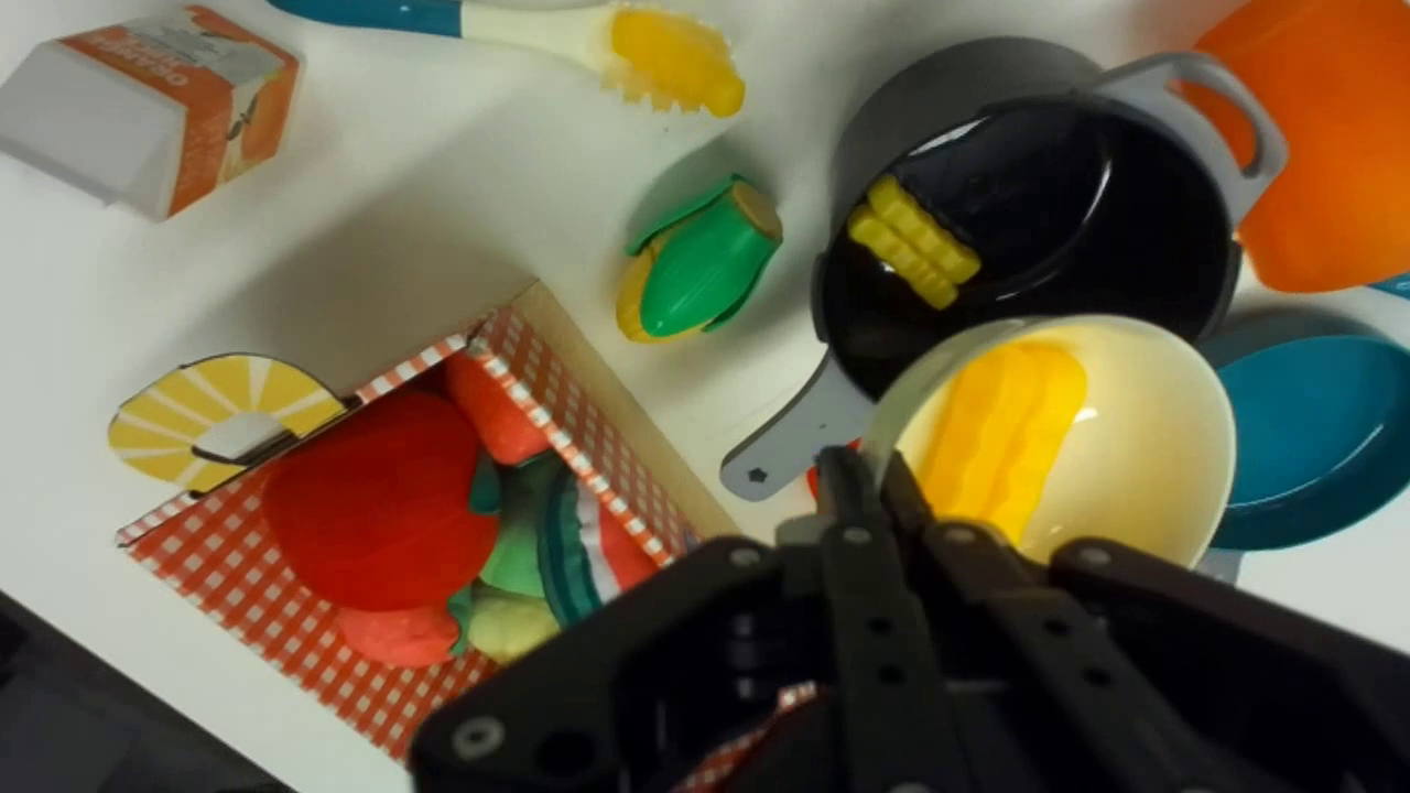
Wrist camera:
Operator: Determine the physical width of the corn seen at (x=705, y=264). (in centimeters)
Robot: around 4.2 cm
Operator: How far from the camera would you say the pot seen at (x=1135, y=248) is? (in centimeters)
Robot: around 27.9 cm
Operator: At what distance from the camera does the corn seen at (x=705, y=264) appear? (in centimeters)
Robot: around 29.0 cm
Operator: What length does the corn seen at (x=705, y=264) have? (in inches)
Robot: around 3.0 in
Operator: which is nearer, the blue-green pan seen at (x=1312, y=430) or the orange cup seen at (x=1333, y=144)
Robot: the orange cup
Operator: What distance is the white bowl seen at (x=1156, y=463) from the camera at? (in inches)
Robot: around 7.1 in
